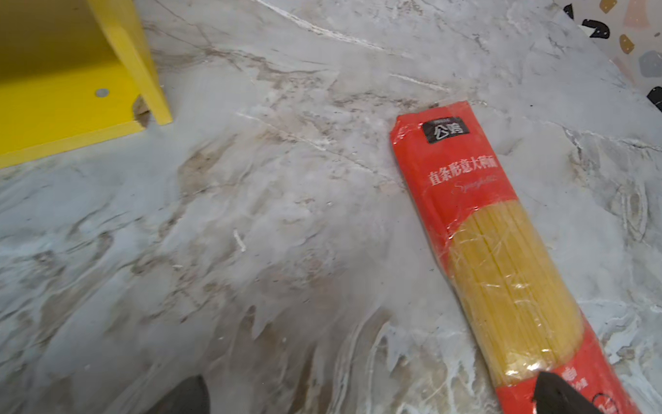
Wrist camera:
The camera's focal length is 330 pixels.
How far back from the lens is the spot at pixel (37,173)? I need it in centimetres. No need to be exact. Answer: ~28 centimetres
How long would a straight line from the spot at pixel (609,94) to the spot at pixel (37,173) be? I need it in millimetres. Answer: ~563 millimetres
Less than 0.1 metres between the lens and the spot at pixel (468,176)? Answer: No
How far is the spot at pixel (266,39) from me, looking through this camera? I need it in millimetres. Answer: ~358 millimetres
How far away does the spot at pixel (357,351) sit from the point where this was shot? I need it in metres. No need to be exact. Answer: ~0.22 metres
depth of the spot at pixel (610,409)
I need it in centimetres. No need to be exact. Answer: ~18 centimetres
